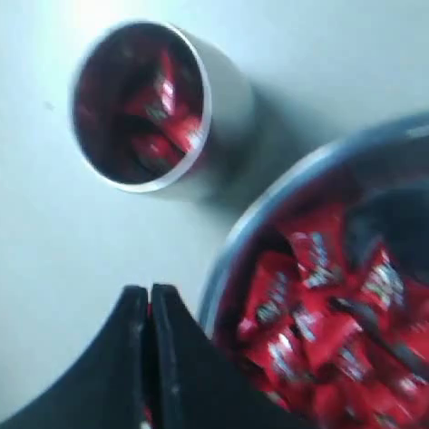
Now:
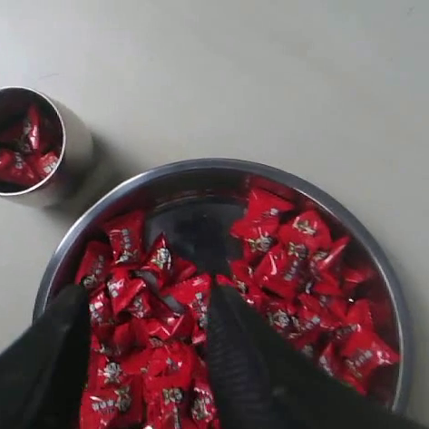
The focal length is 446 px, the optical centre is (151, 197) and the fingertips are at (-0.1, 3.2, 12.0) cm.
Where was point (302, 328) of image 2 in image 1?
out of view
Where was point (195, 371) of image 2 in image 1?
out of view
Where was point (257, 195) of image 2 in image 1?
out of view
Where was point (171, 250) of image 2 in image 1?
[399, 269]
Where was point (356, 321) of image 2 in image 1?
out of view
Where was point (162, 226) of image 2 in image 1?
[380, 228]
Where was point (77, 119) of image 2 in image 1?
[226, 60]
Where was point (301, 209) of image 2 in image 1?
out of view
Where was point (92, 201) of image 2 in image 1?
[259, 189]
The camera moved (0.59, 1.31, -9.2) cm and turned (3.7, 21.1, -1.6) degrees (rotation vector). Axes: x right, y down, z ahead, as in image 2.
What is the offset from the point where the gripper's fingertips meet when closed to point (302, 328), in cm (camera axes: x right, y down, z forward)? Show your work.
Same point in image 1: out of view, so can't triangulate
Estimated depth ≈ 27.9 cm
Right of the camera ≈ 9.3 cm
Down from the camera ≈ 8.1 cm
From the fingertips = (right, down, depth) - fingertips = (9.3, 8.1, 27.9) - (-0.1, 3.2, 12.0) = (9.4, 4.9, 15.9) cm
Between the fingers? no
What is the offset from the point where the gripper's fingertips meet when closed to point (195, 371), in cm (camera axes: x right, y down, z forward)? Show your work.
Same point in image 1: out of view, so can't triangulate
Estimated depth ≈ 29.0 cm
Right of the camera = (x - centre x) × depth / focal length = (195 - 151) × 29.0 / 446 = 2.9 cm
Down from the camera = (y - centre y) × depth / focal length = (371 - 197) × 29.0 / 446 = 11.3 cm
From the fingertips = (right, down, depth) - fingertips = (2.9, 11.3, 29.0) - (-0.1, 3.2, 12.0) = (3.0, 8.1, 17.0) cm
Between the fingers? no
